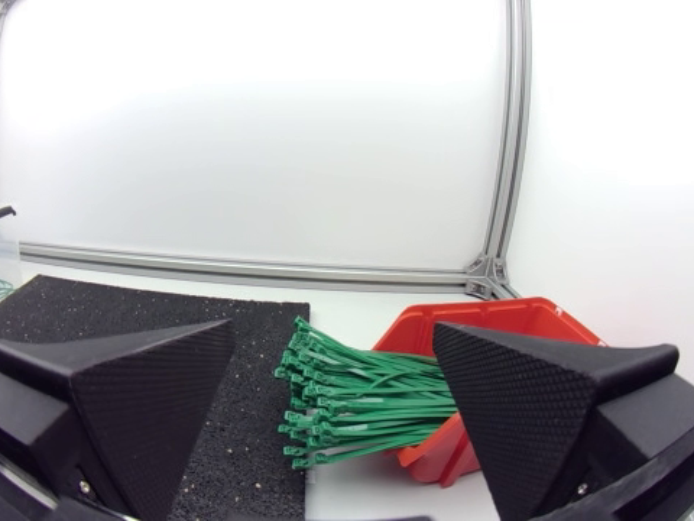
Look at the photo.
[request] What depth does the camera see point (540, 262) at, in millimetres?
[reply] 515mm
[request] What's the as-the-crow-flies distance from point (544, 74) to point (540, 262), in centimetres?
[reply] 34.7cm
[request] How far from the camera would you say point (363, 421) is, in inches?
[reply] 8.9in
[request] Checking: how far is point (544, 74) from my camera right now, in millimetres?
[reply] 450mm
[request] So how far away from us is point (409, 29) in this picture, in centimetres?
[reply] 49.6cm
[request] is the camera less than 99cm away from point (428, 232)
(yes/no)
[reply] Yes
